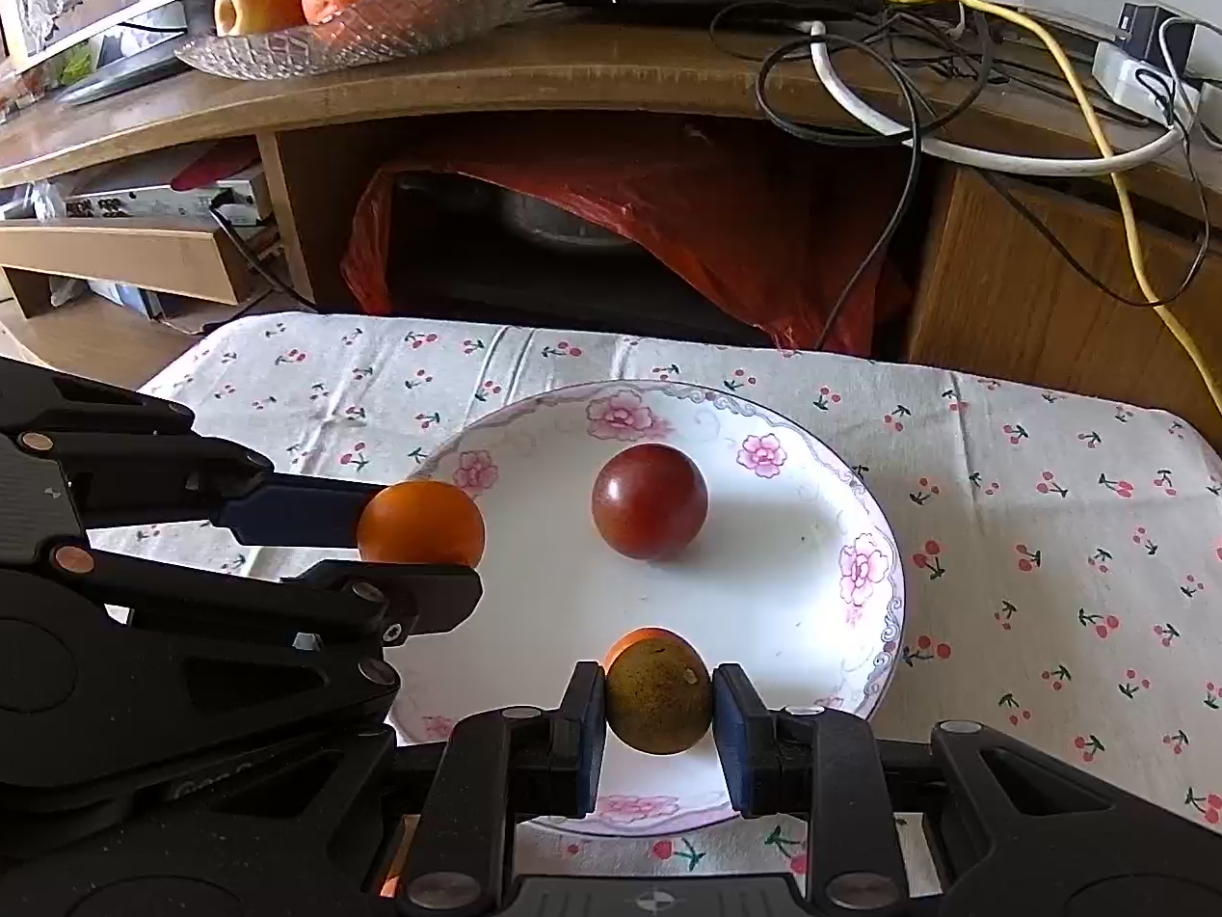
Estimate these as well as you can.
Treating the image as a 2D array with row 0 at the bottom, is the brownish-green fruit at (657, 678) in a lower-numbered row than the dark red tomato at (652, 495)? yes
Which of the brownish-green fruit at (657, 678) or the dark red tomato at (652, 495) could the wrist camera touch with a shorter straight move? the brownish-green fruit
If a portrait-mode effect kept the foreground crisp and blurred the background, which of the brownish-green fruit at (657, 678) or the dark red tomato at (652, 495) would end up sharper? the brownish-green fruit
